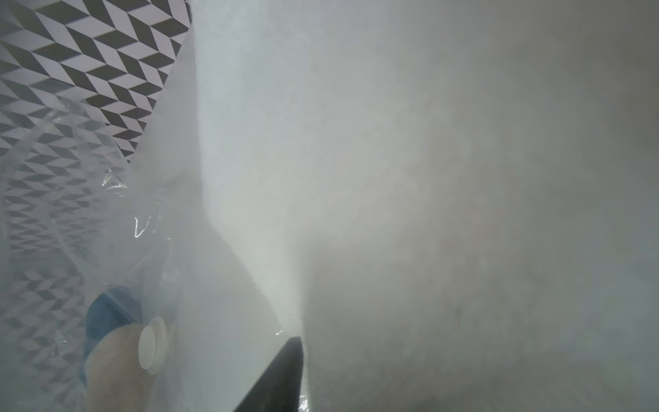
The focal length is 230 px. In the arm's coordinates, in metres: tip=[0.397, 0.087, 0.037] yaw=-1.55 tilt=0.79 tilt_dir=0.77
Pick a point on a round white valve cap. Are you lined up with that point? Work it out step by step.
Round white valve cap: pixel (152, 348)
Going straight down, the gripper lands at: (363, 324)
Error right in the image ≈ -0.235 m
Error up in the image ≈ -0.072 m
Image right, in the arm's axes = (cos(yaw), sin(yaw)) = (cos(-1.55), sin(-1.55)) = (0.021, -1.000)
Image up, in the arm's axes = (-sin(yaw), cos(yaw)) = (1.000, 0.021)
Move = error right * image right + error up * image up = -0.235 * (0.021, -1.000) + (-0.072) * (1.000, 0.021) = (-0.077, 0.233) m
Target = tip + move = (0.397, 0.087) + (-0.077, 0.233) = (0.320, 0.320) m
Distance to move = sqrt((-0.077)^2 + 0.233^2) = 0.245 m
Lined up (within 0.02 m)? 0.245 >= 0.02, so no
